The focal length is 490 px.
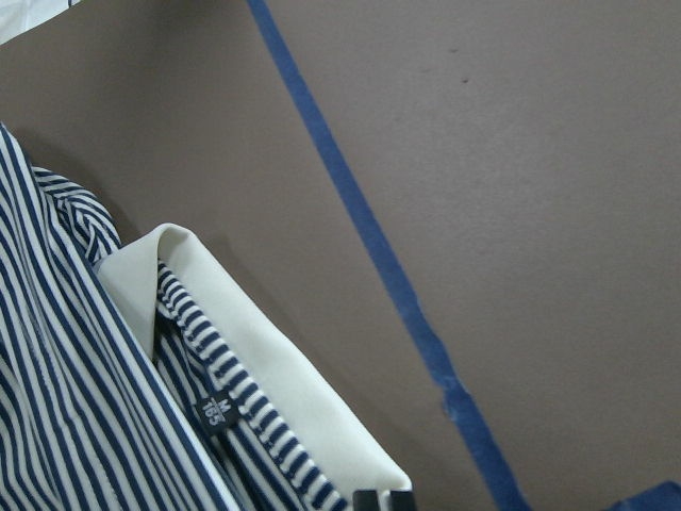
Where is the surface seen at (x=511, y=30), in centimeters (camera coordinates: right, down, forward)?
(8.7, -11.5, 25.2)

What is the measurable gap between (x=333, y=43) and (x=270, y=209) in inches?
4.26

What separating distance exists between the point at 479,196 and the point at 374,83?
8.8 centimetres

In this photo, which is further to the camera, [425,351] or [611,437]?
[425,351]

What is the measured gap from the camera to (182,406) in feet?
0.608

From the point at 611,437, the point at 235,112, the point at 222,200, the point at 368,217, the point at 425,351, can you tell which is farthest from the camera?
the point at 235,112

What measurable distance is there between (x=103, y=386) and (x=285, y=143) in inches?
5.63

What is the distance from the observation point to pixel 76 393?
0.601 feet

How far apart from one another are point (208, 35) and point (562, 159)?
0.222m

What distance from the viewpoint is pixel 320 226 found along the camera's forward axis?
0.231 metres

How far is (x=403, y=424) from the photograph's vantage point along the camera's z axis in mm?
186

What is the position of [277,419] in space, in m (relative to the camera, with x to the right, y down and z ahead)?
(-0.022, 0.058, 0.171)

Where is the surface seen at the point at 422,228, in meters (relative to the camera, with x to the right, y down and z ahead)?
(0.036, -0.011, 0.218)

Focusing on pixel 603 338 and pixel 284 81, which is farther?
pixel 284 81

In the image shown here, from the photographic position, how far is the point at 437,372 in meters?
0.191

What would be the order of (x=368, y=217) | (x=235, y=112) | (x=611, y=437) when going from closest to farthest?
(x=611, y=437)
(x=368, y=217)
(x=235, y=112)

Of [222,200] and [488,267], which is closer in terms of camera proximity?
[488,267]

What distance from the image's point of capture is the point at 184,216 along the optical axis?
0.827 feet

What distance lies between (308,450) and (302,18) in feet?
0.795

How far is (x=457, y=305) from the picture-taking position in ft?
0.658

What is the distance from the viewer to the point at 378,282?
0.212 metres

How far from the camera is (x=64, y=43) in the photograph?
33.9cm

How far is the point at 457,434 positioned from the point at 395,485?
3.5 cm
